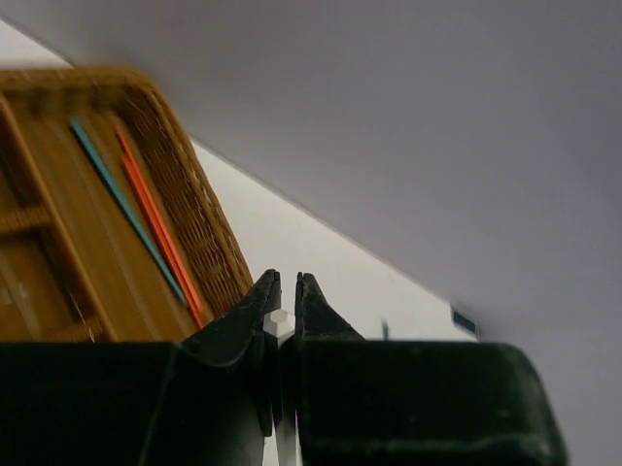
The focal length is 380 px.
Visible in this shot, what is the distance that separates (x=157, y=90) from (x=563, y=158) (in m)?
0.391

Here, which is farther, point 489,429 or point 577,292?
point 577,292

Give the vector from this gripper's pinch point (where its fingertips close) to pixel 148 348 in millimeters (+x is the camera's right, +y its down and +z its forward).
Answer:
(-9, -6, -114)

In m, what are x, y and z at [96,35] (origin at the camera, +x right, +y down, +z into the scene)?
(-0.178, -0.173, 0.324)

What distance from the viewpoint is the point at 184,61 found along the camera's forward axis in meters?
0.336

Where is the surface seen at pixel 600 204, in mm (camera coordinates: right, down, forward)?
(333, -36, 423)

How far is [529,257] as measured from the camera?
54.9 cm

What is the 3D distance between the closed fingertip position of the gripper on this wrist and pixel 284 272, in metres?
0.324

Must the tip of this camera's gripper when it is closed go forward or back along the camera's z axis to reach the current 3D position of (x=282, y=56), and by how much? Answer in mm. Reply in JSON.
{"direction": "forward", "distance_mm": 168}

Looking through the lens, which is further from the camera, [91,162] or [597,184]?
[597,184]

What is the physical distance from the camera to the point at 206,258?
0.364m

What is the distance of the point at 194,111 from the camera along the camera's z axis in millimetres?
388

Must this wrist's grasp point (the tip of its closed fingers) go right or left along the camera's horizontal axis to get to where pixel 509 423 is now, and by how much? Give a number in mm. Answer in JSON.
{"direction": "right", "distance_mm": 22}

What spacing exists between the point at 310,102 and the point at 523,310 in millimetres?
613

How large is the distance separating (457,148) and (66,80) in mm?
349

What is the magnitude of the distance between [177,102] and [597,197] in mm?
459

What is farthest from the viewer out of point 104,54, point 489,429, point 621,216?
point 621,216

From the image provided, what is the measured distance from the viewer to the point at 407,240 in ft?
1.825

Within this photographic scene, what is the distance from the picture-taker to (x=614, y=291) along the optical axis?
0.602 metres

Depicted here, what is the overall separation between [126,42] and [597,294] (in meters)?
0.750

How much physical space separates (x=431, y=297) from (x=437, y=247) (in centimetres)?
17.9

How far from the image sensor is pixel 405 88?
328 millimetres

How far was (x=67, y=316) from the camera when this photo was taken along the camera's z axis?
296 mm

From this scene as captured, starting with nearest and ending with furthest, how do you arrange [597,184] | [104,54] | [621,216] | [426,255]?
[104,54]
[597,184]
[621,216]
[426,255]

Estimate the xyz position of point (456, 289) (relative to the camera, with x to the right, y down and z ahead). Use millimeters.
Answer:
(275, 96, 685)

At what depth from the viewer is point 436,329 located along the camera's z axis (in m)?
0.692

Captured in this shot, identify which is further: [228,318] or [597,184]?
[597,184]
